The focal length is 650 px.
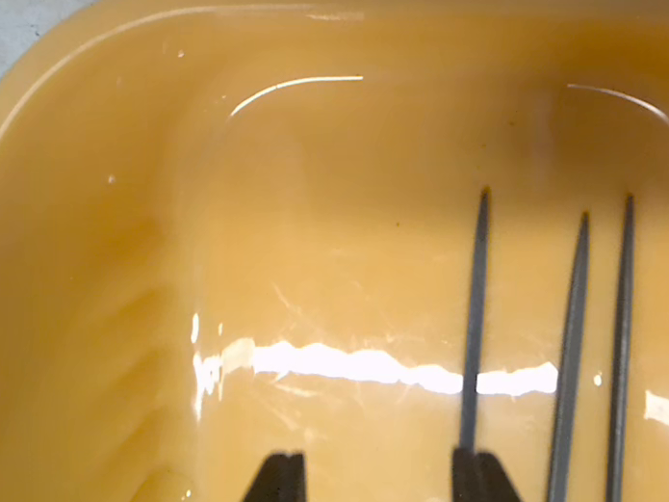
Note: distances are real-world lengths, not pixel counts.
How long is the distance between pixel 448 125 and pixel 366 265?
0.127 feet

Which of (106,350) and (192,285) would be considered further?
(192,285)

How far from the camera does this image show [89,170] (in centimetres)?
13.1

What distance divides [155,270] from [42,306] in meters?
0.039

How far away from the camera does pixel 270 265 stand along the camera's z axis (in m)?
0.171

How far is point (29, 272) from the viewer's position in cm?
12.4

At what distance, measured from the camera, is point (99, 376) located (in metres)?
0.153

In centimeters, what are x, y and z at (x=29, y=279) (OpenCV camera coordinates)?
(-5.6, 0.4, 12.4)

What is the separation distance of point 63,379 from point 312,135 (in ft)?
0.240

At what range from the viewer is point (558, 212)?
6.12 inches

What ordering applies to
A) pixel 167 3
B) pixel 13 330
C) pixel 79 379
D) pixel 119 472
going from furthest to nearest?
1. pixel 119 472
2. pixel 79 379
3. pixel 13 330
4. pixel 167 3

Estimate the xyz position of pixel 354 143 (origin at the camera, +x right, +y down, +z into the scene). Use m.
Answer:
(0.005, -0.026, 0.158)

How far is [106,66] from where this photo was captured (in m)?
0.107

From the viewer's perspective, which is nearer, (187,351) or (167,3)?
(167,3)

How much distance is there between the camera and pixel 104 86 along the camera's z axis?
4.48 inches

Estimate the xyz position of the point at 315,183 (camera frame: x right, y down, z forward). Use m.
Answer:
(-0.004, -0.017, 0.162)

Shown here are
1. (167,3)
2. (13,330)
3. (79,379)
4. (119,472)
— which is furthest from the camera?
(119,472)

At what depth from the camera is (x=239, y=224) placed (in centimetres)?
16.9

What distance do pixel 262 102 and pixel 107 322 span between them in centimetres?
5.9

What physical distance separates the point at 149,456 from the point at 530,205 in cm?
11.3

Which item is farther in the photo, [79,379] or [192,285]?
[192,285]

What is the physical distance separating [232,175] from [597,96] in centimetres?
9.1

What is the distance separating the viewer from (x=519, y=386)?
0.169 m
